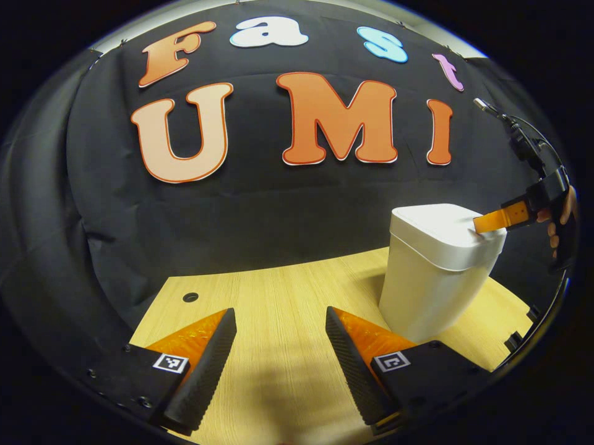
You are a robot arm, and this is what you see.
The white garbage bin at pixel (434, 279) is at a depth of 246 mm.
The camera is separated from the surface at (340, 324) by 113 mm.
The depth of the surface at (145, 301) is 458 mm.
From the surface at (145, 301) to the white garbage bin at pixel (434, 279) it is 768 mm.
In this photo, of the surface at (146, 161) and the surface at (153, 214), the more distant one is the surface at (153, 214).
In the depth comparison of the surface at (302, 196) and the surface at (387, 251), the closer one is the surface at (302, 196).
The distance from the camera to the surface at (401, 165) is 552 mm.
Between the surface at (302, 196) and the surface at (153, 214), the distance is 451 mm.
